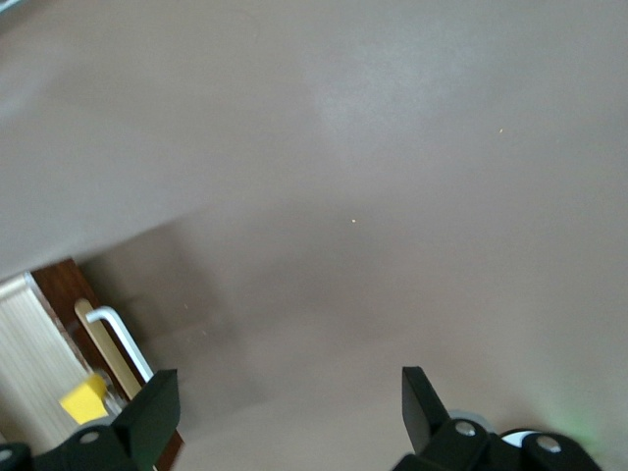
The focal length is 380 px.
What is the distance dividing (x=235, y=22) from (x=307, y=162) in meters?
0.22

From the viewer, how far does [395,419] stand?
0.65 m

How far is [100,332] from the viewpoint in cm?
49.3

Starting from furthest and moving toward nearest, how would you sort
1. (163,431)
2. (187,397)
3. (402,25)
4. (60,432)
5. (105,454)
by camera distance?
(187,397) → (60,432) → (402,25) → (163,431) → (105,454)

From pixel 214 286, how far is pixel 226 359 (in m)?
0.13

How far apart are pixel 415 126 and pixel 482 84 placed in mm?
104

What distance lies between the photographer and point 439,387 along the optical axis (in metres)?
0.63

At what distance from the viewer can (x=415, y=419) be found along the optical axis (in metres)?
0.13

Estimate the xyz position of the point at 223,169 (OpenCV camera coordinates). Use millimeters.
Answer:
(-140, -102, 570)

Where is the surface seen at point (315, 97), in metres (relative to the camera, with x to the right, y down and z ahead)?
(-0.001, -0.198, 0.539)

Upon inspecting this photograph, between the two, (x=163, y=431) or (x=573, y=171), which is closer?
(x=163, y=431)

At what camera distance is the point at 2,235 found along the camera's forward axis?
2.019 feet

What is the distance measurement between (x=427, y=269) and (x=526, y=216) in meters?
0.16

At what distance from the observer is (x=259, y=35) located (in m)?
0.52

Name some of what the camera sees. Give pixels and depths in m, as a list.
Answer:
- block (85, 400): 0.482 m
- handle (129, 340): 0.494 m

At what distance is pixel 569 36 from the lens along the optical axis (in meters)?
0.50

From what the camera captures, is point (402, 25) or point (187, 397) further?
point (187, 397)

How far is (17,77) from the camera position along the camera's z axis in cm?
55.6
